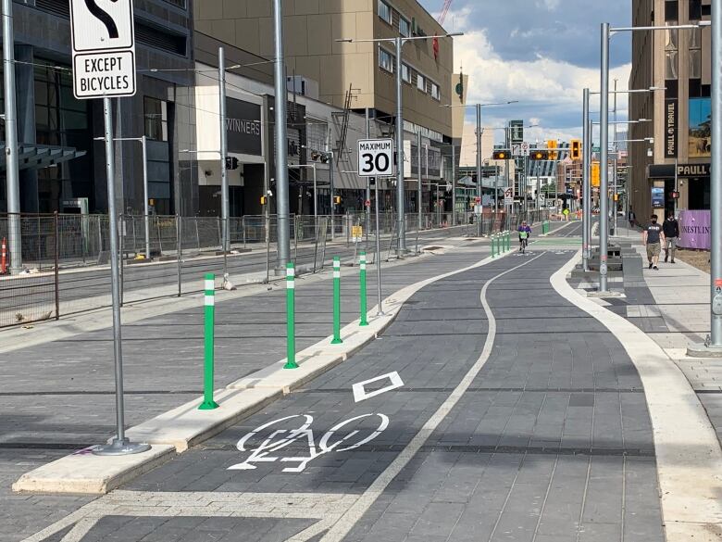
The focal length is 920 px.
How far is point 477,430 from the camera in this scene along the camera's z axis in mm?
8070

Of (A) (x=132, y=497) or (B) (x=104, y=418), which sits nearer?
(A) (x=132, y=497)

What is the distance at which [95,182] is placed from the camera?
5012 centimetres

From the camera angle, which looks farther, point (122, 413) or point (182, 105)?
point (182, 105)

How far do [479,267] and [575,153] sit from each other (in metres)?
14.5

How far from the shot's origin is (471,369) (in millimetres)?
11398

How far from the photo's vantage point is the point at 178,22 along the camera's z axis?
55531mm

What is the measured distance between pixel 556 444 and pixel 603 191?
14.6m

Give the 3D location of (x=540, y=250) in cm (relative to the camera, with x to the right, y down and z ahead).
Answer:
(971, -110, 5009)

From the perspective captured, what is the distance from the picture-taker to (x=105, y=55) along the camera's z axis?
22.5ft

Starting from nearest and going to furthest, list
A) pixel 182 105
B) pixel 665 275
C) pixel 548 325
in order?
pixel 548 325, pixel 665 275, pixel 182 105

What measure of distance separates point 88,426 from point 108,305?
41.1ft

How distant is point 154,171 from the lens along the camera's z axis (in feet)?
173

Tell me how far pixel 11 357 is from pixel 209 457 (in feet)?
23.1

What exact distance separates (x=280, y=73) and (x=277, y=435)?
2218 centimetres

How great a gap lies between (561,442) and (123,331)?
1073 centimetres

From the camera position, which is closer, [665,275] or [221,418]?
[221,418]

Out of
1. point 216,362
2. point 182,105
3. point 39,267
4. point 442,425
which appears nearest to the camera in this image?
point 442,425

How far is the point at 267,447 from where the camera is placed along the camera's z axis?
7.70 m

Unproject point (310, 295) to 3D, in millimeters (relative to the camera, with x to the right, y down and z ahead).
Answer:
(-1277, 609, 23391)

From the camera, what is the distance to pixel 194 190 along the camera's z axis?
56.4m

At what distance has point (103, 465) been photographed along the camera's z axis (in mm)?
6789

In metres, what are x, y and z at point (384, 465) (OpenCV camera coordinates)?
(0.18, 1.47, 6.97)
